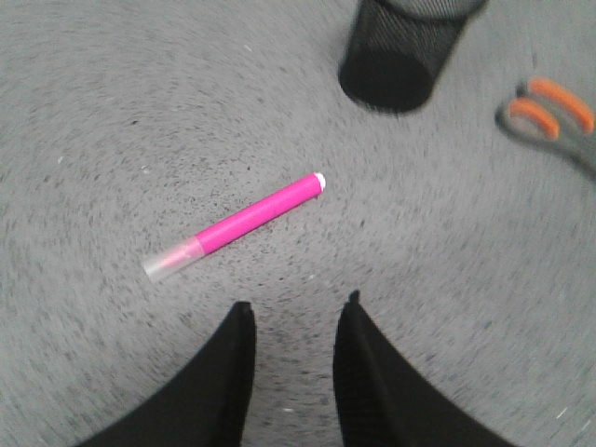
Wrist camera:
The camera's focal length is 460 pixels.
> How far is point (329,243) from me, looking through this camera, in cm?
31.3 cm
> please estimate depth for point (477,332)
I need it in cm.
29.2 cm
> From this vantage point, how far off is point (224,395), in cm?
7.2 cm
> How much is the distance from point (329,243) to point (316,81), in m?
0.153 m
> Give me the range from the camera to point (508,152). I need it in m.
0.371 m
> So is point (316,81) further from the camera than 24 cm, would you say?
Yes
